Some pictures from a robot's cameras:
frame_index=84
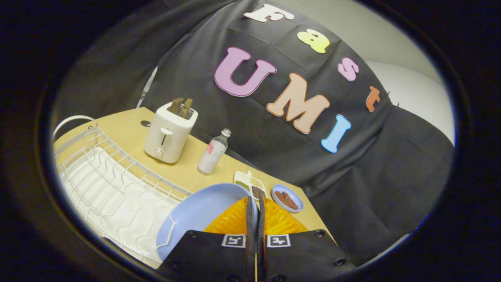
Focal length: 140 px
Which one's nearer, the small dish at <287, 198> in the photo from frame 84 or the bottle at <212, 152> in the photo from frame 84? The bottle
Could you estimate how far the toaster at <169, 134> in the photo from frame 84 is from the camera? 12.8 in
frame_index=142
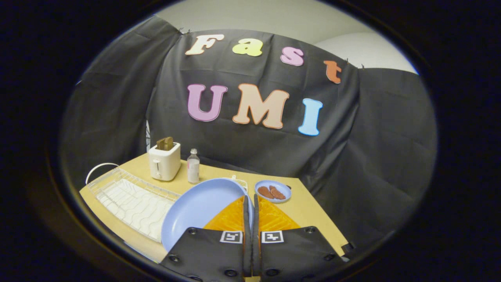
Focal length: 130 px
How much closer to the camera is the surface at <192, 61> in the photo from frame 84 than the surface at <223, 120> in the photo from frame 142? 8.7 in
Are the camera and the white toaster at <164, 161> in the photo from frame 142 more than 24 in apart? No
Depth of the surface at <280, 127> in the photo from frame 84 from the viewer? 30.0 in
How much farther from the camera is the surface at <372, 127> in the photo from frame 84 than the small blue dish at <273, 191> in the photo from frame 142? 7.1 in
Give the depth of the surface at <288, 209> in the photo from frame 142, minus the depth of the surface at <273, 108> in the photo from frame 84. -9.7 in
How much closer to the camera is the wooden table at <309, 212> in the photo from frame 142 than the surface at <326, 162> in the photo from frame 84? 14.0 in
